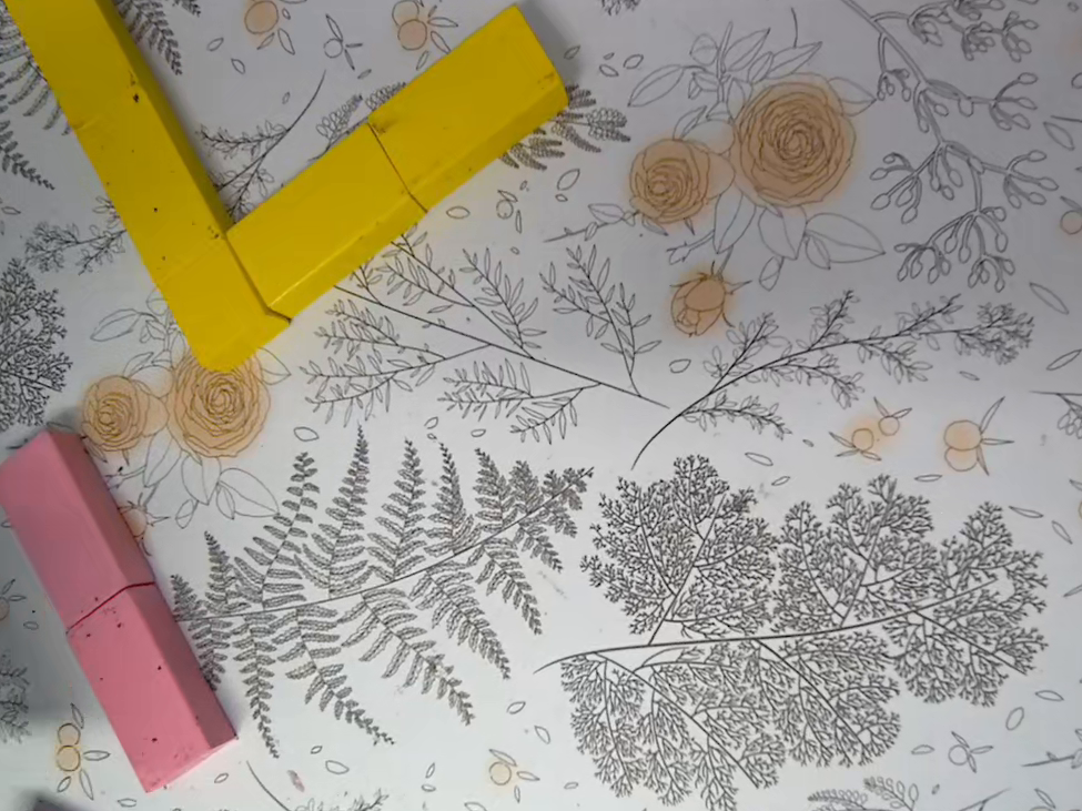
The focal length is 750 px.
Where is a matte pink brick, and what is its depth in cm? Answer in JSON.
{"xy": [86, 558], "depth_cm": 26.4}
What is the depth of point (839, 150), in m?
0.245
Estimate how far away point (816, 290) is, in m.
0.245
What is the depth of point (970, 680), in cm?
23.7
